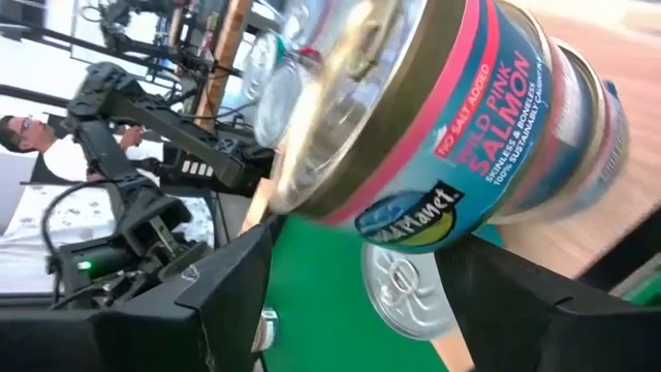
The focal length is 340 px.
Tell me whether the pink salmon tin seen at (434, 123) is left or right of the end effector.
Right
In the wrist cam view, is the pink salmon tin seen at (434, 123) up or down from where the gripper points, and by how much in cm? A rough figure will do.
4 cm up
